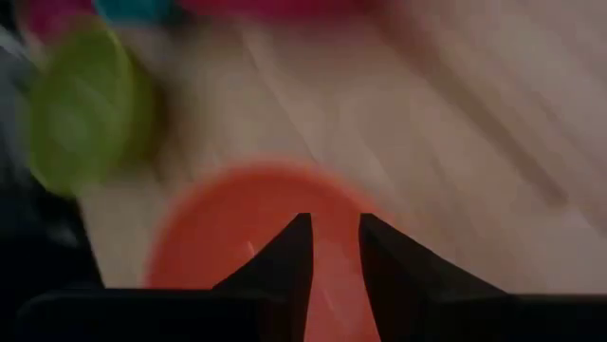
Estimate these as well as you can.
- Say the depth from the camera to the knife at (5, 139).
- Not found
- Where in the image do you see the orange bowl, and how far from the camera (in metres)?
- (257, 228), 0.285 m
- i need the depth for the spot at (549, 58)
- About 0.216 m
